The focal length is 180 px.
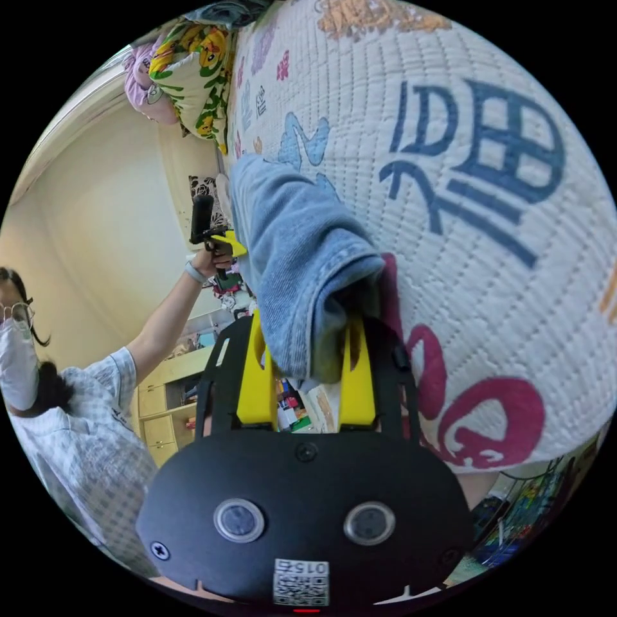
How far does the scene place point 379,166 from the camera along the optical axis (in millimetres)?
74

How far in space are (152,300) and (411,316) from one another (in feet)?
10.305

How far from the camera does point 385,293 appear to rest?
0.110 meters

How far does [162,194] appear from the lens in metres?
1.357

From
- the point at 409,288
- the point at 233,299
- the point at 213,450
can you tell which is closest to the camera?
the point at 213,450

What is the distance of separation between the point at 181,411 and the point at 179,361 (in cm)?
80.4

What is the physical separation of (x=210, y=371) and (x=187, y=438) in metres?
3.386

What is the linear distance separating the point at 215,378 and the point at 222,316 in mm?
3156

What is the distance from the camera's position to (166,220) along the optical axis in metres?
1.573

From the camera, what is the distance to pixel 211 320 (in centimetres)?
287.7

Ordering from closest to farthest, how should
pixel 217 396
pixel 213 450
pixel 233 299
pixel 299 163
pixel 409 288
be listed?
pixel 213 450 < pixel 217 396 < pixel 409 288 < pixel 299 163 < pixel 233 299

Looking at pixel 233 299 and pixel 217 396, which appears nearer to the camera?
pixel 217 396

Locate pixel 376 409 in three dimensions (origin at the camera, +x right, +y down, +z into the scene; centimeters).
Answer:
(2.8, 3.8, 6.2)

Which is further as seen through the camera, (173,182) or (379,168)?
(173,182)

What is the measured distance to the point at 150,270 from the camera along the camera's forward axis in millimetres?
1855

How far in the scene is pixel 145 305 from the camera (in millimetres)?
2116

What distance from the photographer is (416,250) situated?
7.8cm

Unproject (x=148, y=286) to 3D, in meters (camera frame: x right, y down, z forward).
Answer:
(-2.248, -0.362, 1.976)

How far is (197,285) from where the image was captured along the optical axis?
0.400 metres

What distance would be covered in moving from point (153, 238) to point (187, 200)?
673 millimetres

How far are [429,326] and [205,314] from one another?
10.425ft

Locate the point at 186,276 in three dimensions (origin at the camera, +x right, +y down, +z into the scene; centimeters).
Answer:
(-29.6, -8.8, 38.4)

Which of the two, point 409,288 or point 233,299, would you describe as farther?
point 233,299
